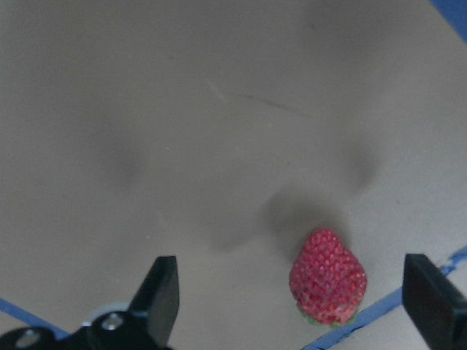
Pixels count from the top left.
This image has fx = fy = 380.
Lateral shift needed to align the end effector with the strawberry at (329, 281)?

1.5 centimetres right

